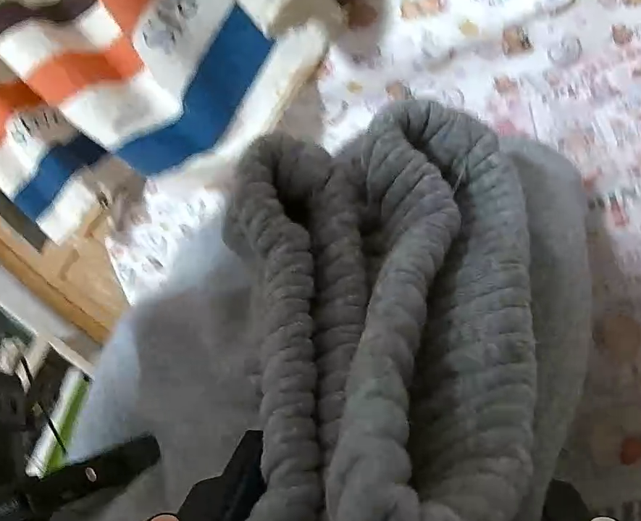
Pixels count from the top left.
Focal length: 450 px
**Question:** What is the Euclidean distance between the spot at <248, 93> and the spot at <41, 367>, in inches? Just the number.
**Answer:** 46.2

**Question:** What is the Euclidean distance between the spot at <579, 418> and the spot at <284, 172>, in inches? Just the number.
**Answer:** 5.3

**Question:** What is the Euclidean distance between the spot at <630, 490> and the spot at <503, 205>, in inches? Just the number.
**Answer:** 4.1

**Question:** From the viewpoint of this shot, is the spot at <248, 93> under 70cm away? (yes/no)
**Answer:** yes

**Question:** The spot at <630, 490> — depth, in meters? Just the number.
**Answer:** 0.105

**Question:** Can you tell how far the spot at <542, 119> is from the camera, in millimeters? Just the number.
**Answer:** 300

